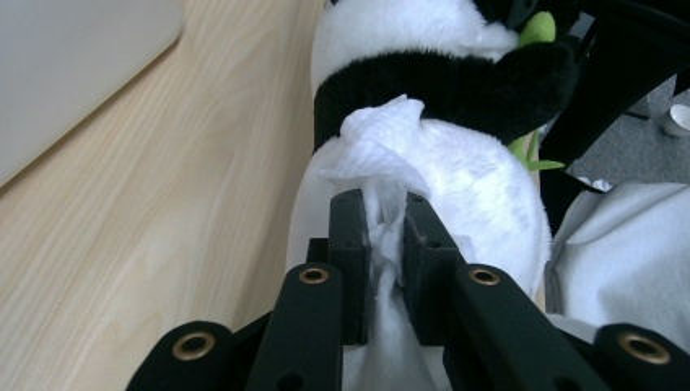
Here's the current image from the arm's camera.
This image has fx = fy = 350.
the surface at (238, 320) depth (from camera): 20.7cm.
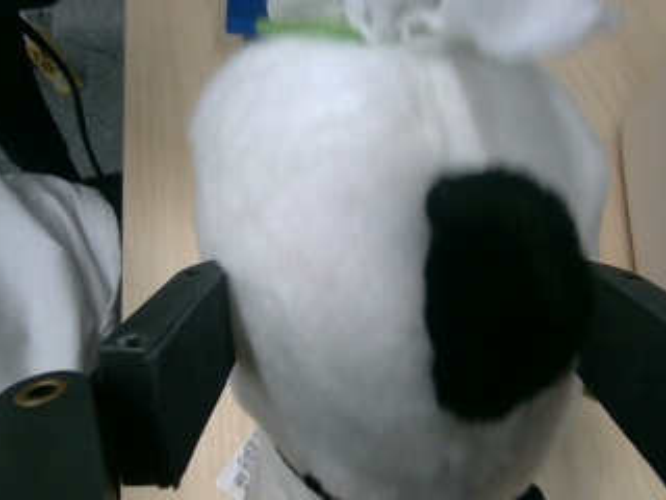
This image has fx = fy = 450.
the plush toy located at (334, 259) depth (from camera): 9.3cm.
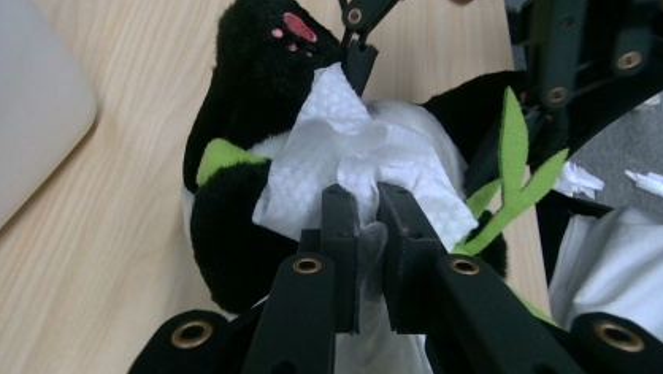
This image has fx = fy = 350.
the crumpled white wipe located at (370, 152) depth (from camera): 9.8cm.
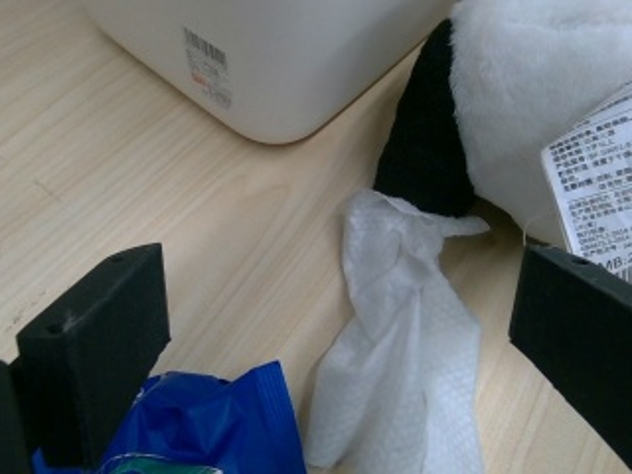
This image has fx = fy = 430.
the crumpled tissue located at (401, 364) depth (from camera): 17.0cm.
